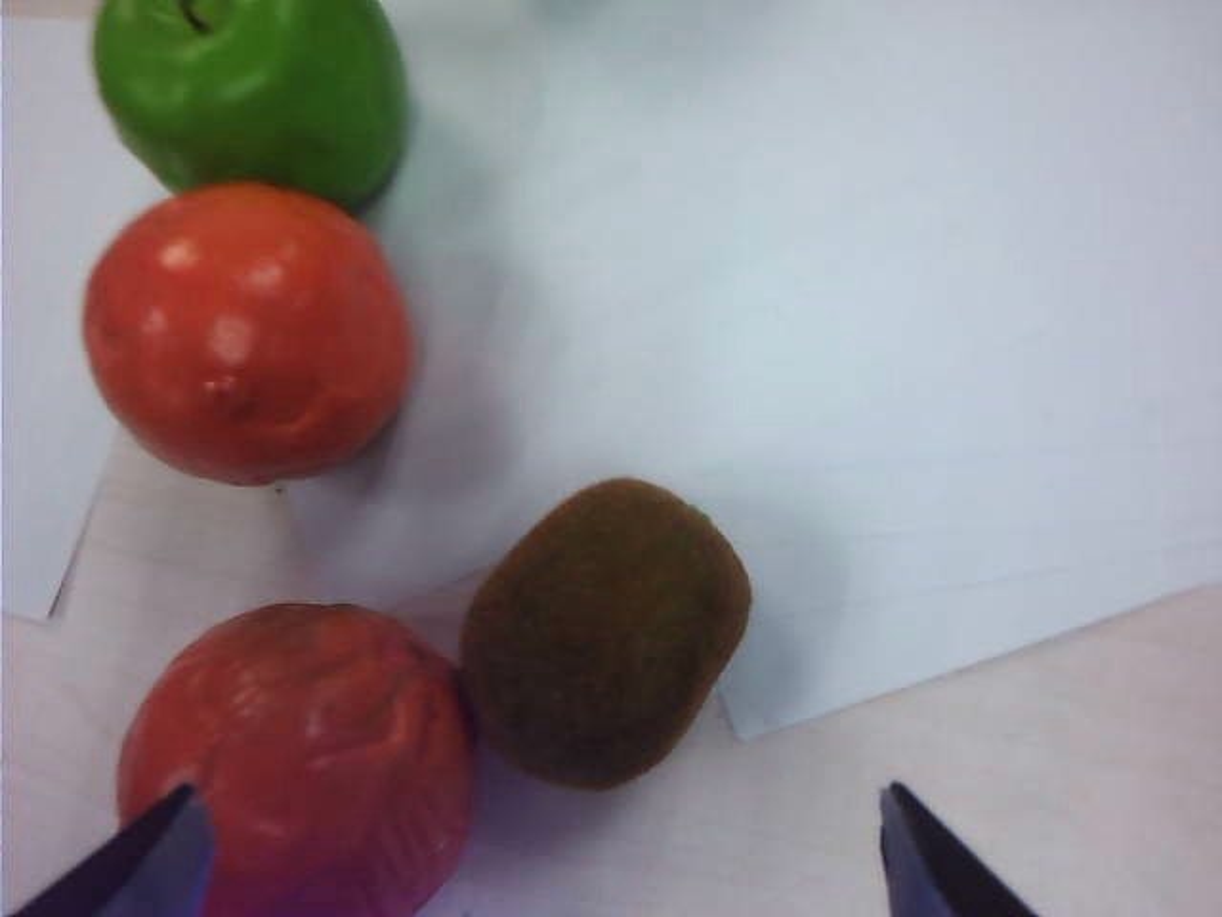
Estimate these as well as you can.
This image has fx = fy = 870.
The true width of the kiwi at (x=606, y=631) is 6.9 cm.
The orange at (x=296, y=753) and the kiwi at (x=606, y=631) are 6.5 cm apart.
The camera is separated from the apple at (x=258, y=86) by 21.6 cm.
